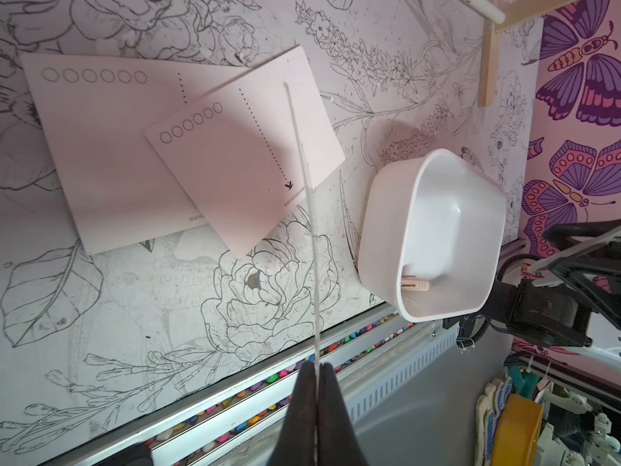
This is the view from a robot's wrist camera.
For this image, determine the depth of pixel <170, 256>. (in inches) 7.2in
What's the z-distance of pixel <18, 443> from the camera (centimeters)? 15.3cm
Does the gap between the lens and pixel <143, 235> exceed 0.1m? Yes
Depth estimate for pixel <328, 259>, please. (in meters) 0.269m
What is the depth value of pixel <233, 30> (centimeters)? 18.2cm
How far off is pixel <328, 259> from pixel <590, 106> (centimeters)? 68.3cm
